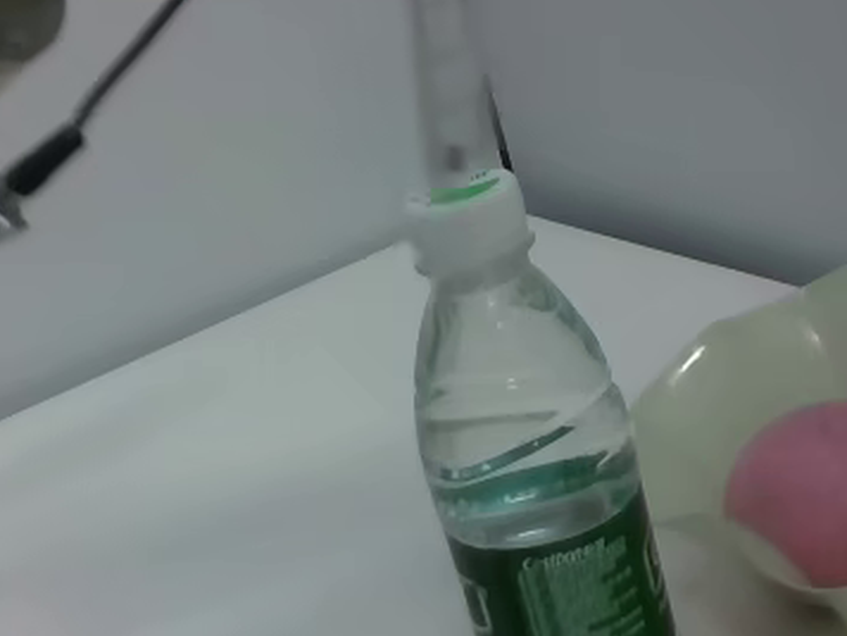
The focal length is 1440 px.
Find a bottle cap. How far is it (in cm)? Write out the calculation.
Position in the image: (467, 225)
Endpoints: (414, 245), (525, 203)
Size in the image = √((525 - 414)² + (245 - 203)²) = 119 px
Actual size ≈ 3.1 cm
Distance from the camera = focal length × actual size / size in the image = 1440 × 3.1 / 119 = 37.5 cm
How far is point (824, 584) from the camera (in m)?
0.435
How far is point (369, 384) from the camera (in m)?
0.739
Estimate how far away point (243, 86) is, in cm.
85.6
